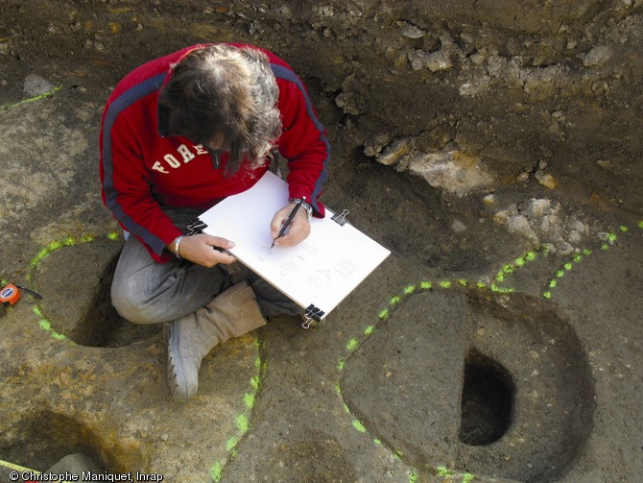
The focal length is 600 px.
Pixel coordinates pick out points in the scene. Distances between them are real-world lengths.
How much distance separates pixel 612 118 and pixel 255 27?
1774 millimetres

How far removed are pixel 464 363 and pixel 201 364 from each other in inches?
45.8

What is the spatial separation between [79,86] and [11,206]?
2.86ft

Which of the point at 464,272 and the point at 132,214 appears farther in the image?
the point at 464,272

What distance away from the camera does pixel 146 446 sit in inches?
89.4

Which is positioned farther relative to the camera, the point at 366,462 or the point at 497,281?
the point at 497,281

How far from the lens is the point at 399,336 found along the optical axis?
263cm

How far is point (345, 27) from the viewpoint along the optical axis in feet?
9.45

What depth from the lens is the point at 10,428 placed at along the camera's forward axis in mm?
2361

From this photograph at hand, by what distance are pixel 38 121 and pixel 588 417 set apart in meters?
3.05

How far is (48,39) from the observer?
3385 millimetres

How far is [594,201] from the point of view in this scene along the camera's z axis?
9.64ft

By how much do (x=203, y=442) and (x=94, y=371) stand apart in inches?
21.8

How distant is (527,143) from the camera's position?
293 centimetres

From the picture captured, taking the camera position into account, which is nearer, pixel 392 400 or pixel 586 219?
pixel 392 400

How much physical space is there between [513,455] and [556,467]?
0.16 m

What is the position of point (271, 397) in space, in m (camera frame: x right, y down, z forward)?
(-0.20, 0.63, 2.43)

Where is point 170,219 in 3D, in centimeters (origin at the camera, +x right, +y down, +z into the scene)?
(-62, -9, 246)

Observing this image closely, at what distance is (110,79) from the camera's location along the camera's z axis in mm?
3406

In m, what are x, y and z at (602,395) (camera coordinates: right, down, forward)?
(1.14, 0.63, 2.44)

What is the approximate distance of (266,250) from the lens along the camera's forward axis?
2.32m
